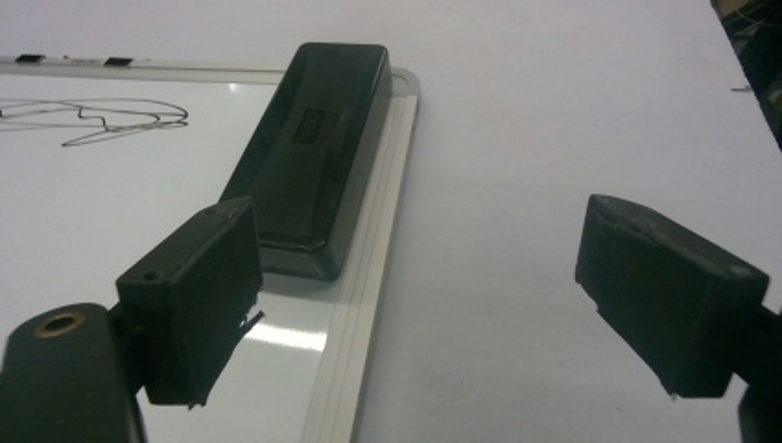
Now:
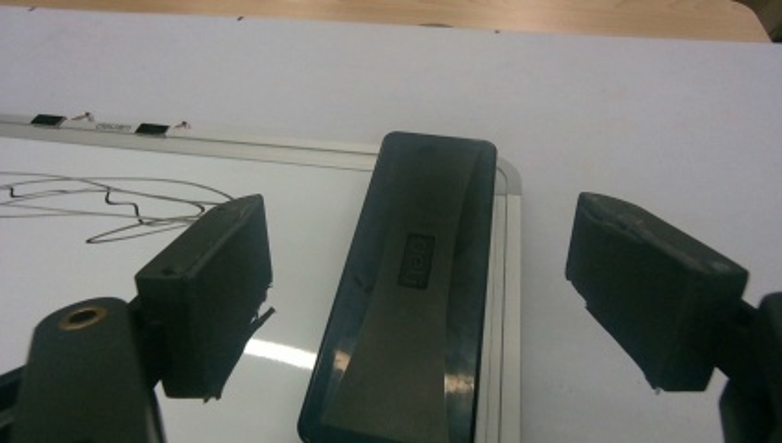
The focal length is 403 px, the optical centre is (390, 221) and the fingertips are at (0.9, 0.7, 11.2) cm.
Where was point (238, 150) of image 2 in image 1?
[190, 74]
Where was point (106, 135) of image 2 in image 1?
[79, 68]
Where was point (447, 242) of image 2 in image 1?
[335, 114]
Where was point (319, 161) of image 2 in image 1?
[253, 80]
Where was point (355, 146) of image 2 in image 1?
[283, 68]
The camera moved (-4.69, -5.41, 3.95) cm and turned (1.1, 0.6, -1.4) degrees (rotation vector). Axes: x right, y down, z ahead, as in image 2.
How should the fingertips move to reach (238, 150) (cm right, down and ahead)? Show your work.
In image 1: (190, 74)
Lens distortion: small
Without the rotation = (190, 74) rotated by (-1.1, -0.6, 1.4) degrees = (190, 77)
Parallax in y = 77 − 150 = -73 px
Pixels from centre = 77 − 221 = -144 px
Depth = (focal length × move down − pixels from centre × move ahead) ÷ parallax = (403 × (-5.41) − (-144) × 3.95) ÷ (-73) = (-2180.23 − (-568.8)) ÷ (-73) = -1611.43 ÷ (-73) = 22.1 cm
Right of the camera = (x − centre x) × depth ÷ focal length = (238 − 390) × 22.1 ÷ 403 = -8.3 cm
Down from the camera = (y − centre y) × depth ÷ focal length = (150 − 221) × 22.1 ÷ 403 = -3.9 cm
From the fingertips = (right, down, depth) − fingertips = (-8.3, -3.9, 22.1) − (0.9, 0.7, 11.2) = (-9.2, -4.6, 10.9) cm
If I closed now, would that point be between the fingertips? no
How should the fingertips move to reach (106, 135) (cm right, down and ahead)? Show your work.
In image 1: (79, 68)
Lens distortion: small
Without the rotation = (79, 68) rotated by (-1.1, -0.6, 1.4) degrees = (78, 68)
Parallax in y = 68 − 135 = -67 px
Pixels from centre = 68 − 221 = -153 px
Depth = (focal length × move down − pixels from centre × move ahead) ÷ parallax = (403 × (-5.41) − (-153) × 3.95) ÷ (-67) = (-2180.23 − (-604.35)) ÷ (-67) = -1575.88 ÷ (-67) = 23.5 cm
Right of the camera ≈ -16.8 cm
Down from the camera ≈ -5.1 cm
From the fingertips = (right, down, depth) − fingertips = (-16.8, -5.1, 23.5) − (0.9, 0.7, 11.2) = (-17.7, -5.8, 12.3) cm
If I closed now, would that point be between the fingertips? no
